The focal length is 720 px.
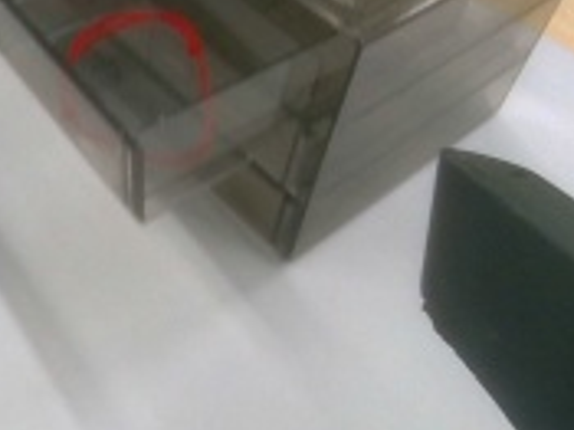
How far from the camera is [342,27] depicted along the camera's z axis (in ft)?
0.612

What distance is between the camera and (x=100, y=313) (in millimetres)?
243

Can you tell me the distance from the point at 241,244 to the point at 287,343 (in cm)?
4.1

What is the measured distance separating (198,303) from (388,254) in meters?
0.075

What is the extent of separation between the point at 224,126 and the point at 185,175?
0.054 feet

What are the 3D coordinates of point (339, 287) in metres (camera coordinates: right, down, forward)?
(0.017, 0.025, 0.269)

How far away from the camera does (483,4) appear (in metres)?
0.231

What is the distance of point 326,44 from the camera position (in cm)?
19.2

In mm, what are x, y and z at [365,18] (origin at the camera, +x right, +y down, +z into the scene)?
(20, -52, 190)

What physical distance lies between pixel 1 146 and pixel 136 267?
0.260ft

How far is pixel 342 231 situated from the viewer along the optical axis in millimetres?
283

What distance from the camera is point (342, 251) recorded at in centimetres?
27.8

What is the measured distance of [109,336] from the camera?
0.238 metres

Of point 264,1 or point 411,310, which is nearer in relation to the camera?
point 264,1

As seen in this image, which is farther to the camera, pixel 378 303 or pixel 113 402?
pixel 378 303

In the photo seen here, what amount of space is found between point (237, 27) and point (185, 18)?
0.026m

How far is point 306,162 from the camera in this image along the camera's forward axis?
0.226 metres

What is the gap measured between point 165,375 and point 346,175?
0.292ft

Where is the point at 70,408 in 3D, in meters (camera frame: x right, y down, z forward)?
(-0.068, 0.061, 0.222)

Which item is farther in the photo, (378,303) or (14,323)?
(378,303)

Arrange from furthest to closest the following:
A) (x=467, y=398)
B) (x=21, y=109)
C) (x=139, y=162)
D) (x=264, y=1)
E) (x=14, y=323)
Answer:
(x=21, y=109), (x=467, y=398), (x=14, y=323), (x=264, y=1), (x=139, y=162)

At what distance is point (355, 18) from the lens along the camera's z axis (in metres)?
0.190

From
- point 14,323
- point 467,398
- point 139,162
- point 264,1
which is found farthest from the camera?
point 467,398
